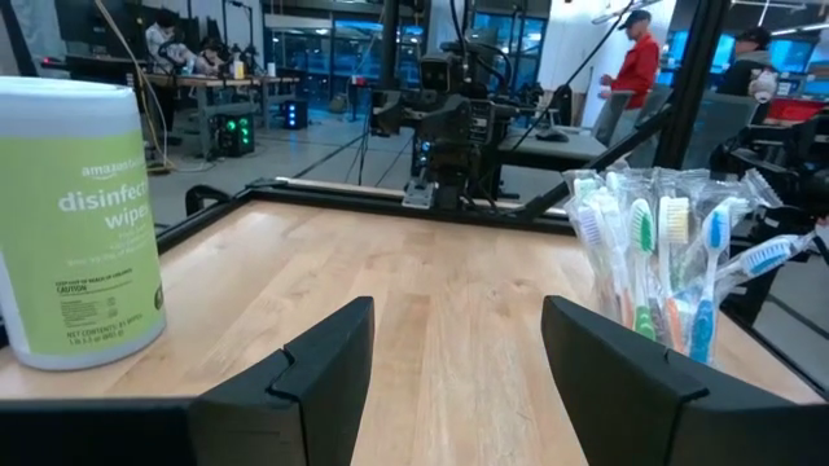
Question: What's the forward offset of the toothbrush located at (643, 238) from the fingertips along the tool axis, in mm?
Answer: Around 151 millimetres to go.

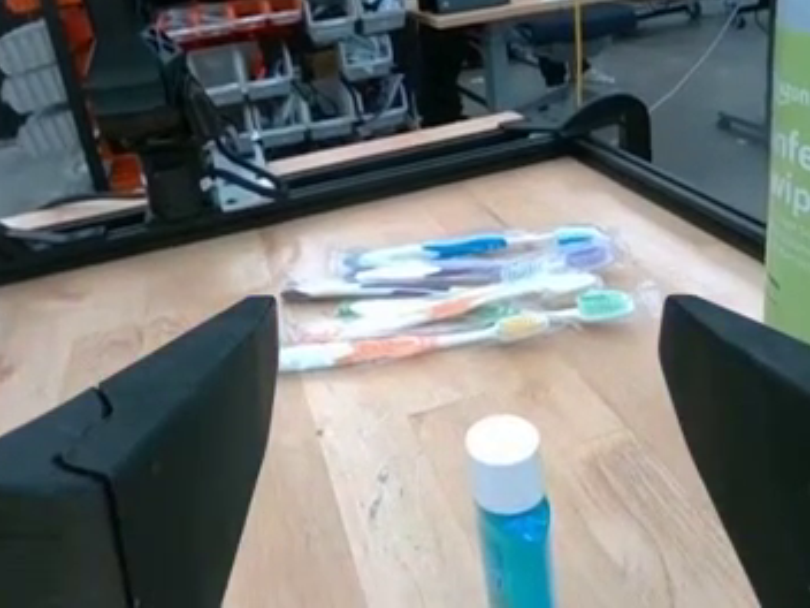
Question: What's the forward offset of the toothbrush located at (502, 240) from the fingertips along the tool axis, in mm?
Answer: Around 408 millimetres to go.

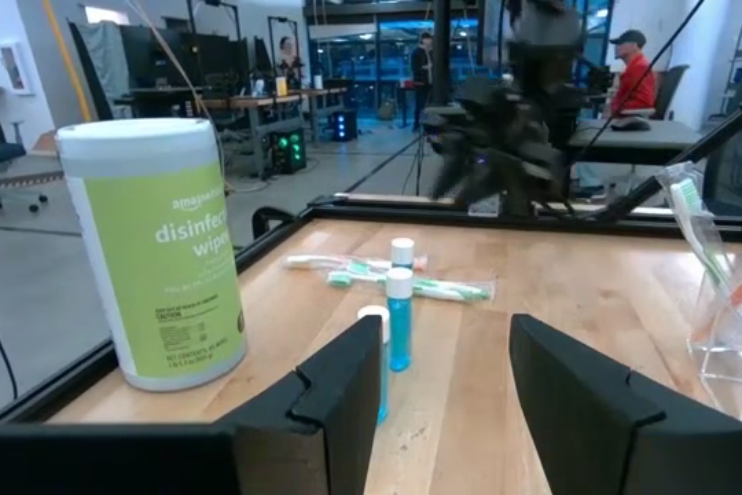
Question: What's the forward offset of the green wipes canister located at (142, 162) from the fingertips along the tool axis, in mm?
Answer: Around 217 millimetres to go.

